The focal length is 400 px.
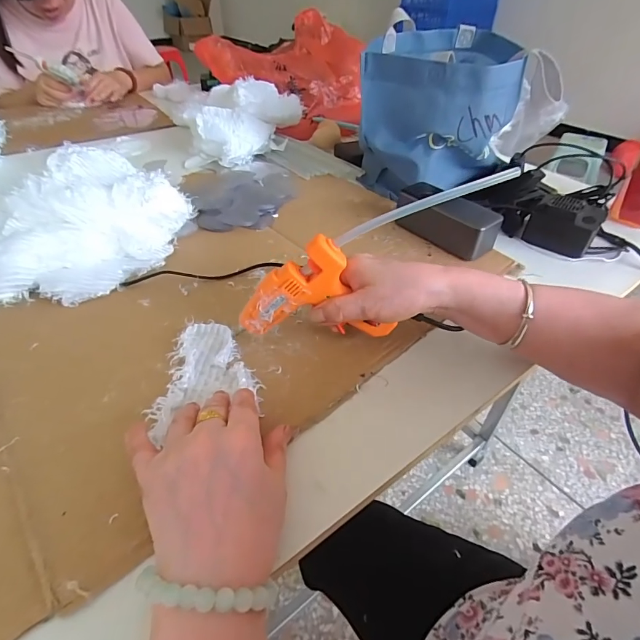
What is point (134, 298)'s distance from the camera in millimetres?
428

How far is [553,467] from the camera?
3.837 feet

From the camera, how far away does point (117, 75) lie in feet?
3.490

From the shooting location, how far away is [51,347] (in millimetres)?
382

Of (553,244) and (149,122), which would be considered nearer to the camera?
(553,244)

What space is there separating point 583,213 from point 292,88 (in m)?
0.666

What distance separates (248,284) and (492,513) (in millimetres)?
980

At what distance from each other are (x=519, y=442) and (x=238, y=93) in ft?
3.954

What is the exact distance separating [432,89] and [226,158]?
37.3 centimetres

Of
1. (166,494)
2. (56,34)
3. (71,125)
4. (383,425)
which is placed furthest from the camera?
(56,34)

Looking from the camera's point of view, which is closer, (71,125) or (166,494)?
(166,494)

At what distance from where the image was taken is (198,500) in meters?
0.230

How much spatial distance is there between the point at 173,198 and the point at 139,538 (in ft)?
1.310

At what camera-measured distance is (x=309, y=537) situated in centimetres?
27.0

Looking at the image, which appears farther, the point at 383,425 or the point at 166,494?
the point at 383,425

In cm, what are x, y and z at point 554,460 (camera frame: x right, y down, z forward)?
(68.5, 40.8, 118.6)

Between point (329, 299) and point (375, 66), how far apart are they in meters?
0.349

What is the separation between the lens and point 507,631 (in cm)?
21.6

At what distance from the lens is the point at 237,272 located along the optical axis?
1.526 feet

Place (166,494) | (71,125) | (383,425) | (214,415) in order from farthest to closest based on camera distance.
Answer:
(71,125) > (383,425) > (214,415) > (166,494)

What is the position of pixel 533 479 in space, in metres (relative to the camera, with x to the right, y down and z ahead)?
(0.594, 0.443, 1.135)

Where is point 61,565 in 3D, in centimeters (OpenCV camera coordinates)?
(-16.0, 15.1, 25.2)

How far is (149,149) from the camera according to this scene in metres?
0.794
